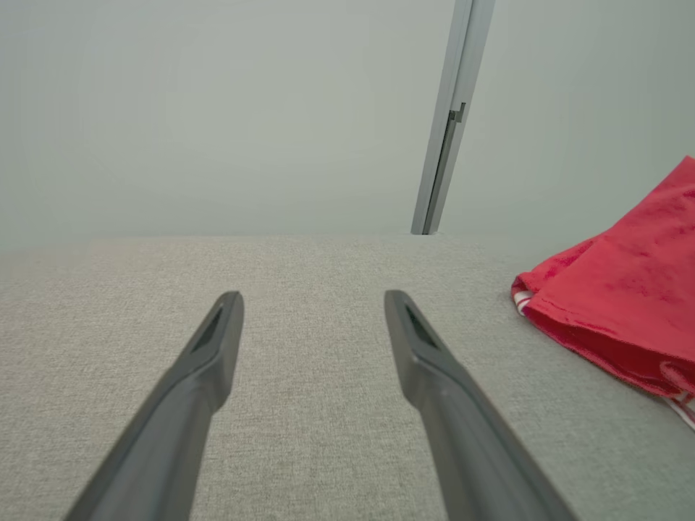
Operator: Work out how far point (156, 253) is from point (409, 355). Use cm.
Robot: About 36.9 centimetres.
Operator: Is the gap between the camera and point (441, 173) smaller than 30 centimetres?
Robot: no
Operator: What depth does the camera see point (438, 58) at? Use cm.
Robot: 61.3 centimetres or so.
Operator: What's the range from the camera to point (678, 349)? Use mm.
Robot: Looks like 238 millimetres.
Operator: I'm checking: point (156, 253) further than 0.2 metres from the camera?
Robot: yes
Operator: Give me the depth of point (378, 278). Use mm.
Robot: I'd estimate 343 millimetres.
